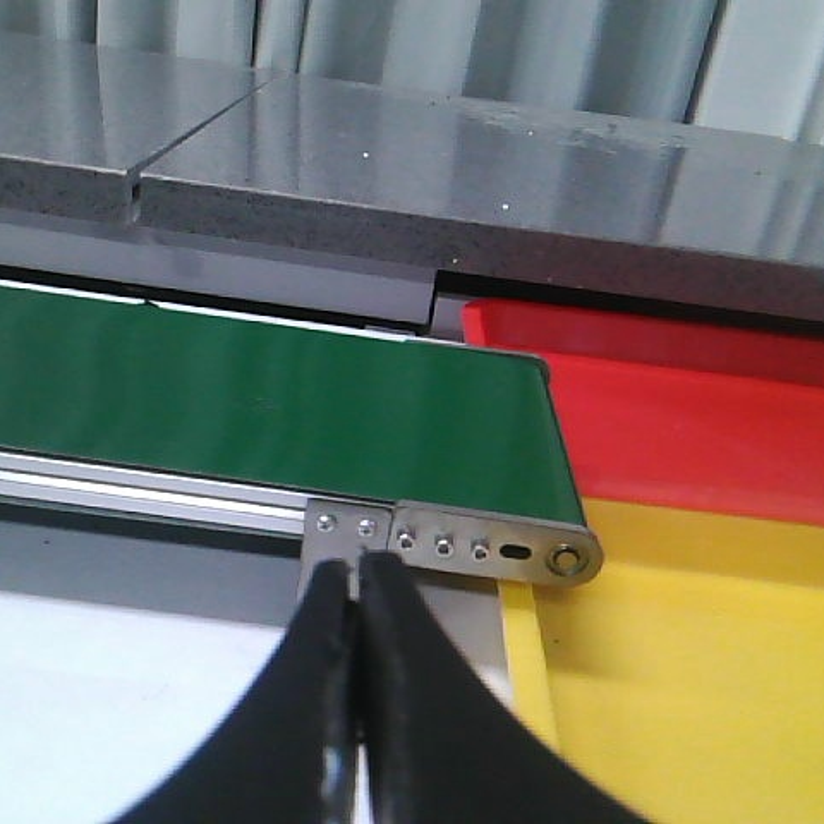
Input: How far across, left or right, is the yellow tray at pixel (720, 678) from the jaws, in meters?
Output: Just about 0.149 m to the right.
Input: Find the gripper-frame vertical offset from the pointing axis to the yellow tray at pixel (720, 678). In meters, please.
Output: Shift 0.164 m down to line up.
